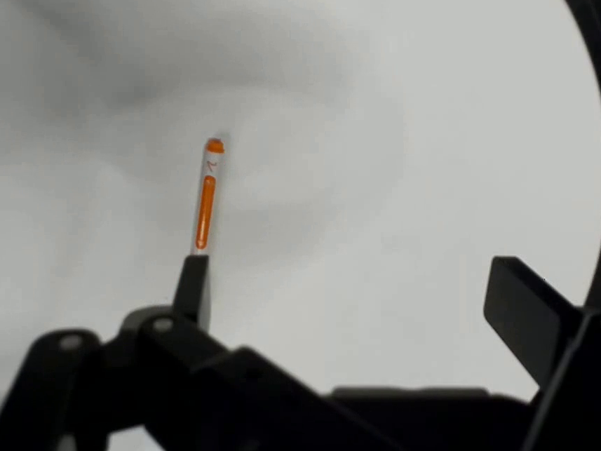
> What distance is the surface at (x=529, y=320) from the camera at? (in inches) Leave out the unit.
5.6
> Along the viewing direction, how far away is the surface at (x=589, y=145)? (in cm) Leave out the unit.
41.8
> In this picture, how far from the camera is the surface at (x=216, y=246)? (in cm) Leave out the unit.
35.0
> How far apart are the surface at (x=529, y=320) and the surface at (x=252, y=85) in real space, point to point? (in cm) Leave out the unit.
22.0
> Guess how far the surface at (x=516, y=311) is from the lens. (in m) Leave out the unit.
0.149
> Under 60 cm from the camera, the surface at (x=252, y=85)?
Yes
